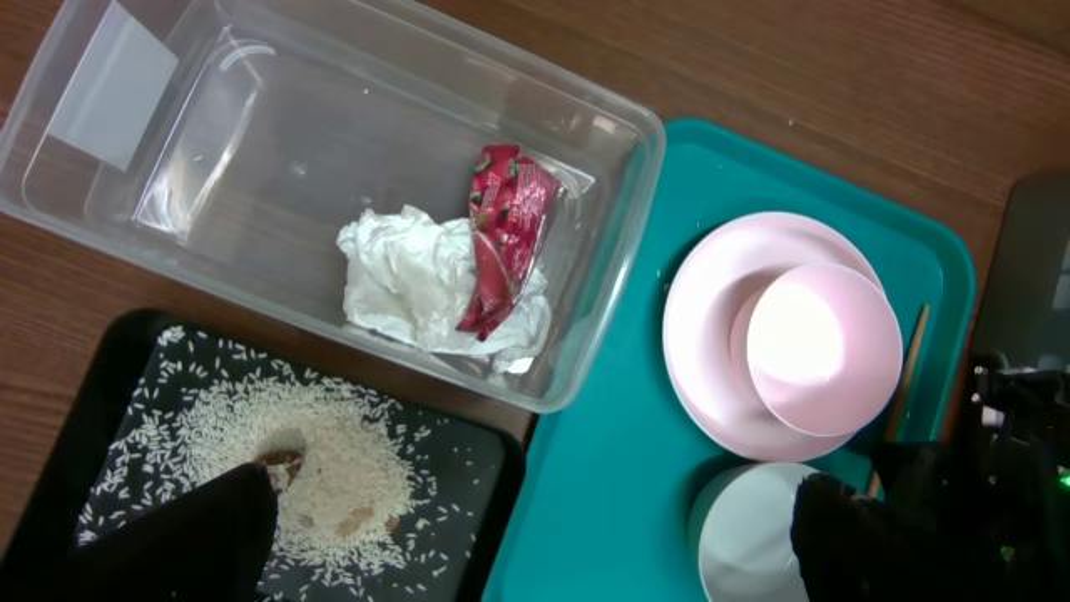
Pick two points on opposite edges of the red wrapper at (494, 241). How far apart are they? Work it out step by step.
Real size ~ 12.2 cm
Edge pixels: (463, 329), (526, 156)
Size in pixels = sqrt((526 - 463)**2 + (329 - 156)**2) = 184 px
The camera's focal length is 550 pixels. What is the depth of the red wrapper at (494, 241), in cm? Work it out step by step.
Depth = focal length * real size / size in pixels = 550 * 12.2 / 184 = 36.5 cm
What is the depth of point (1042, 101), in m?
0.481
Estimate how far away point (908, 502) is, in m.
0.325
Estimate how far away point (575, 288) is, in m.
0.393
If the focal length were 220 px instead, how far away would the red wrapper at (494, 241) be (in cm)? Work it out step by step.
Depth = focal length * real size / size in pixels = 220 * 12.2 / 184 = 14.6 cm
